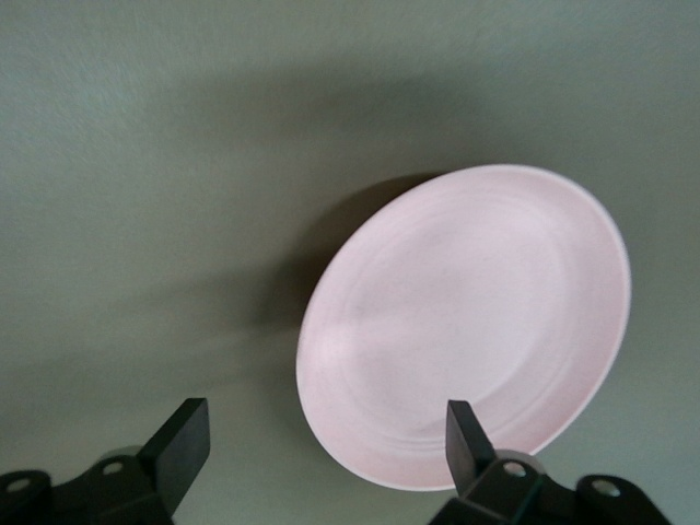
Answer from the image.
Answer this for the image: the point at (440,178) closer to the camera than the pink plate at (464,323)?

Yes.

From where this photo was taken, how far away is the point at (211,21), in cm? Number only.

17

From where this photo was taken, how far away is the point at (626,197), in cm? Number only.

26

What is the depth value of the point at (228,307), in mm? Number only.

221

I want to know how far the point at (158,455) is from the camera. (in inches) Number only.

5

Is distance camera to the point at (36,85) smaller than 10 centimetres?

No.

